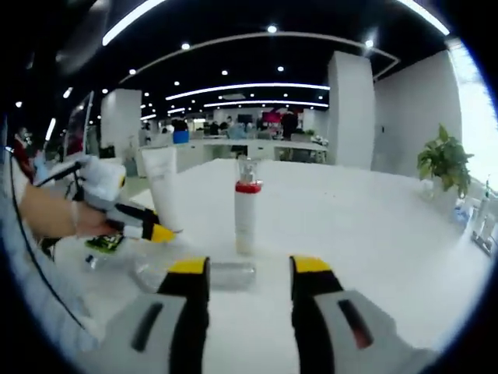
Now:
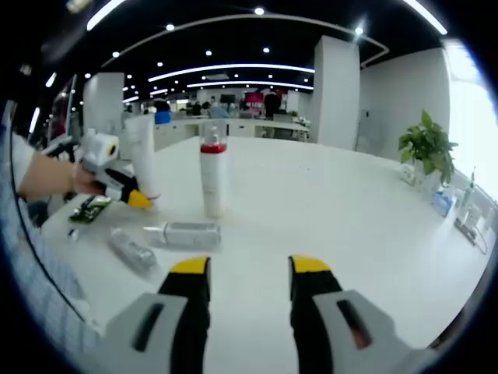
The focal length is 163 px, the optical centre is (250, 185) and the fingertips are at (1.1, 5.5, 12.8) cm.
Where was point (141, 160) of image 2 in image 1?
[164, 196]
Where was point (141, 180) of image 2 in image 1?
[164, 215]
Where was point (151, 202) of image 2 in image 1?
[174, 236]
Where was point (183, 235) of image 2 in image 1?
[218, 275]
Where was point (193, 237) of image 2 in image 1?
[228, 277]
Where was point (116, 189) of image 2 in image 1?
[135, 226]
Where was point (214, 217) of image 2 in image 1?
[245, 253]
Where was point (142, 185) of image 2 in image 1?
[165, 220]
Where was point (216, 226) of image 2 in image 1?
[252, 265]
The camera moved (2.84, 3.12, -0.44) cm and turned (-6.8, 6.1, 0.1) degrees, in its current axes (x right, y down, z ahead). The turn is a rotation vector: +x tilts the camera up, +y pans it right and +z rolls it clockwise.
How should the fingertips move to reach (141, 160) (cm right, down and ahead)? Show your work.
Match in image 1: (164, 196)
Lens distortion: too large to triangulate
Depth ≈ 23.2 cm
Right of the camera ≈ -18.7 cm
Down from the camera ≈ -4.3 cm
Offset = (right, down, depth) - fingertips = (-18.7, -4.3, 23.2) - (1.1, 5.5, 12.8) = (-19.8, -9.8, 10.4) cm
Between the fingers? no
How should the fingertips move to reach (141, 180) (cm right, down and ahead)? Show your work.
Match in image 1: (164, 215)
Lens distortion: too large to triangulate
Depth ≈ 24.4 cm
Right of the camera ≈ -19.5 cm
Down from the camera ≈ -1.0 cm
Offset = (right, down, depth) - fingertips = (-19.5, -1.0, 24.4) - (1.1, 5.5, 12.8) = (-20.6, -6.5, 11.6) cm
Between the fingers? no
